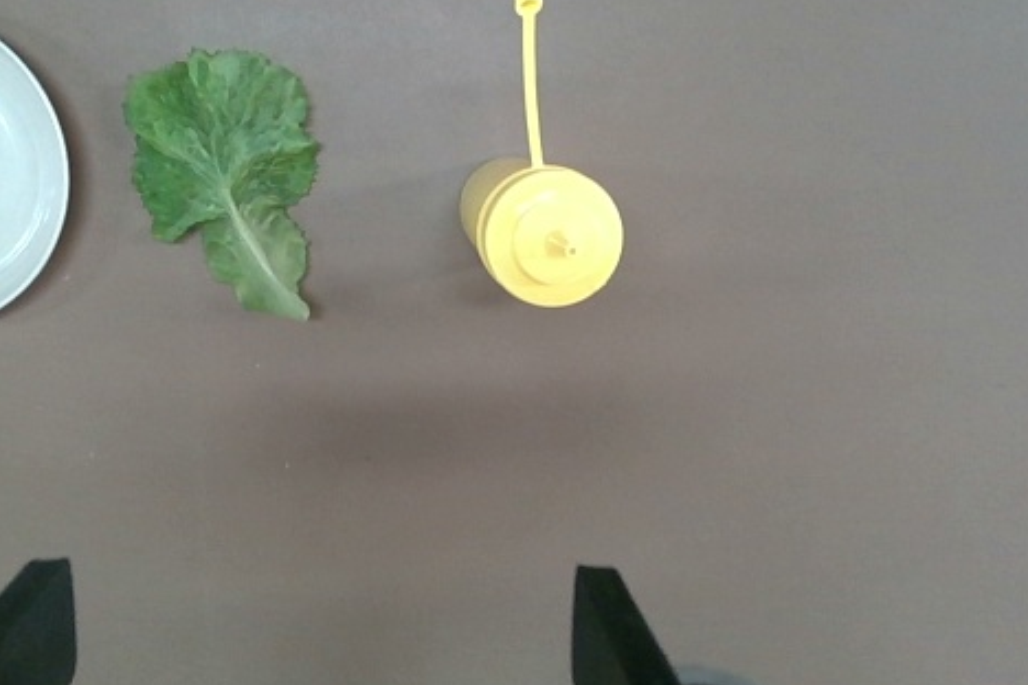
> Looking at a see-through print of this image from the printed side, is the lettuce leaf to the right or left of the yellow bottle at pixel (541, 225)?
Left.
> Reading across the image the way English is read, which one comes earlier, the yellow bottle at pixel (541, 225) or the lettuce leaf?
The lettuce leaf.
